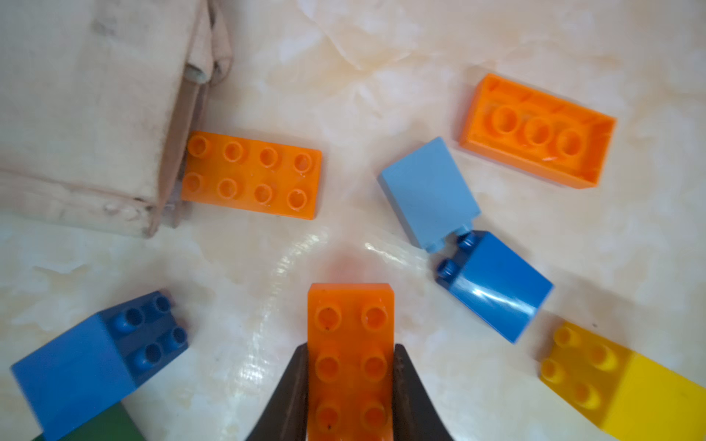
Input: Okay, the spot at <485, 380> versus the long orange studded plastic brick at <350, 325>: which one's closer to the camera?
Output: long orange studded plastic brick at <350, 325>
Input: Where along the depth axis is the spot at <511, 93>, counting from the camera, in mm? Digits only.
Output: 116
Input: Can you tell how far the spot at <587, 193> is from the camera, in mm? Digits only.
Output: 129
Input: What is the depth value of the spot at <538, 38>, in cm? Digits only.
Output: 13.0
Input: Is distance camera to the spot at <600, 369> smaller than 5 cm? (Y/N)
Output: N.
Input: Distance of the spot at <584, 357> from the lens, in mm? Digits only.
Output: 109
